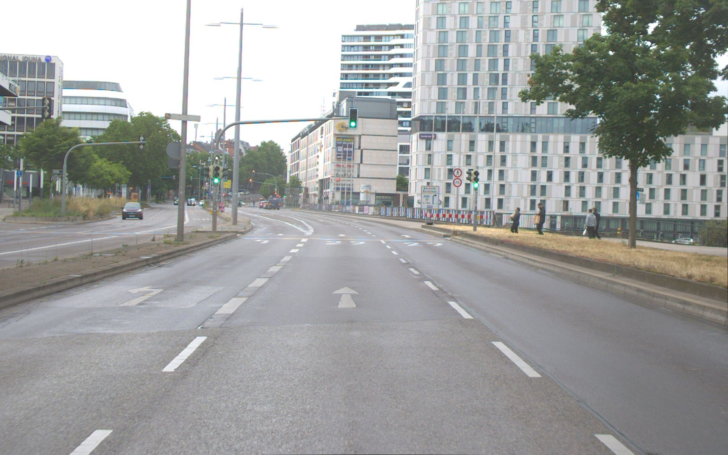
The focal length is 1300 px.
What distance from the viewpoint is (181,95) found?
1744 inches

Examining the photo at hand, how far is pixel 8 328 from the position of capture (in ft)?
51.9

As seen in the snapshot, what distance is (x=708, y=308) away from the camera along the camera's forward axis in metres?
18.4

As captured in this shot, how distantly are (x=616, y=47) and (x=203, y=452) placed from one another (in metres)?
35.0

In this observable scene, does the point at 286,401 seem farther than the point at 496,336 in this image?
No

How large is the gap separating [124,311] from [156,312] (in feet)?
1.53

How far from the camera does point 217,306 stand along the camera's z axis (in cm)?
1900

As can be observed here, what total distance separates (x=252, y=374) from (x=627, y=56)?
32730 mm

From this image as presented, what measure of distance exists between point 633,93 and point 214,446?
34783mm

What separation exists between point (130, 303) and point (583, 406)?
35.2ft

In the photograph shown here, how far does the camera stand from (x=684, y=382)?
38.3 ft

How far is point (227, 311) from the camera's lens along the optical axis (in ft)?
59.8

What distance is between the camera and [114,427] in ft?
29.0

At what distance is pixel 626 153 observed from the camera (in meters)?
42.8

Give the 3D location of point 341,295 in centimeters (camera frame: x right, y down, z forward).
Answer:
(-34, 120, 2167)

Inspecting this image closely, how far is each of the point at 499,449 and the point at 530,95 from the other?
37.1 meters

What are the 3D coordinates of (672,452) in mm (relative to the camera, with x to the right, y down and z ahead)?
(1982, 1453, 8273)

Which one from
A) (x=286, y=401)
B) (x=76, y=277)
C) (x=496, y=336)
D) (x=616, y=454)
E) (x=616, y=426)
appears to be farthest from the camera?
(x=76, y=277)

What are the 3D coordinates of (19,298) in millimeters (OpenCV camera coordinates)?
(-4890, 1078, 18548)

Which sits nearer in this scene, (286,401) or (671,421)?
(671,421)

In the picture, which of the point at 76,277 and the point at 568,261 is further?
the point at 568,261

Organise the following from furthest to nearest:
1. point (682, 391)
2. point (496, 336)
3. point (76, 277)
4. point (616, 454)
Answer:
point (76, 277), point (496, 336), point (682, 391), point (616, 454)

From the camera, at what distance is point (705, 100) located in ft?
132
